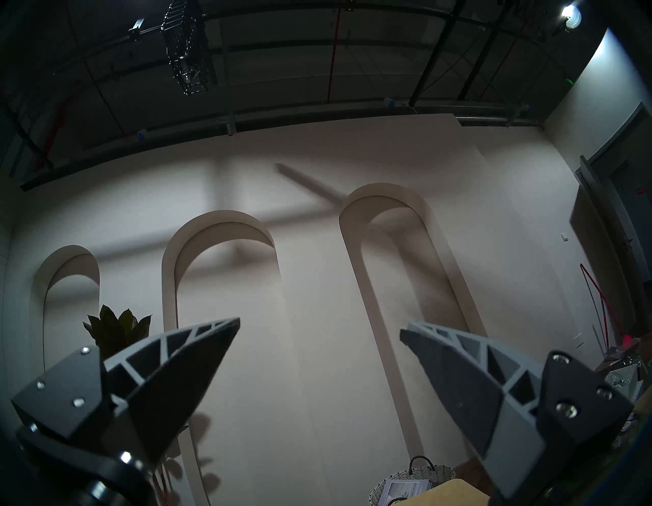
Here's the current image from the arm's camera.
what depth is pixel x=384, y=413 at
138.9 cm
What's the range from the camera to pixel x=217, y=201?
184.8 cm
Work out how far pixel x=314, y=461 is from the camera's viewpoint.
139.8 cm
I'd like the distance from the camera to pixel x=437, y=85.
369.5 cm
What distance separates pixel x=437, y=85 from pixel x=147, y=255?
466.8 cm
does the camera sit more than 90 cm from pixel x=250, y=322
yes
